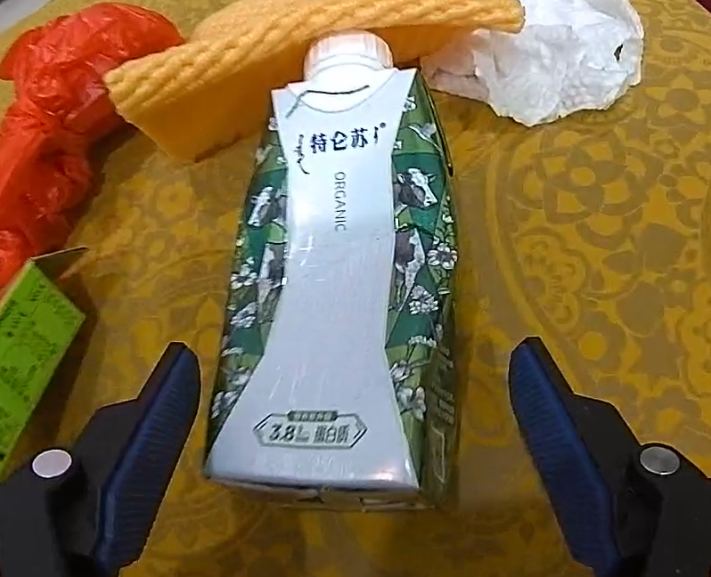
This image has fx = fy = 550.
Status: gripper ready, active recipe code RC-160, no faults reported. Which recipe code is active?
The active recipe code is RC-160.
The crumpled white tissue at column 557, row 44 — depth? Report lengths in centimeters.
17.3 cm
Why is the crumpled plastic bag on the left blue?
It isn't blue, it's red.
How far from the crumpled red plastic bag at column 31, row 166 is the yellow patterned table at column 663, row 255? Report lengths in centimeters.
22.1 cm
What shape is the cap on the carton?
The cap is round, like a short cylinder.
The surface at column 412, row 36 — depth? Report lengths in centimeters.
15.5 cm
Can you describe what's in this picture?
A green and white drink carton stands out between two gripper fingers on a patterned yellow surface, with a red plastic bag, an orange ribbed item, a crumpled white item and a green box around it.
What depth does the camera see the orange ribbed cloth at column 296, row 44 at? Report lengths in centimeters.
15.4 cm
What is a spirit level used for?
A spirit level is used to check whether a surface is perfectly horizontal or vertical.
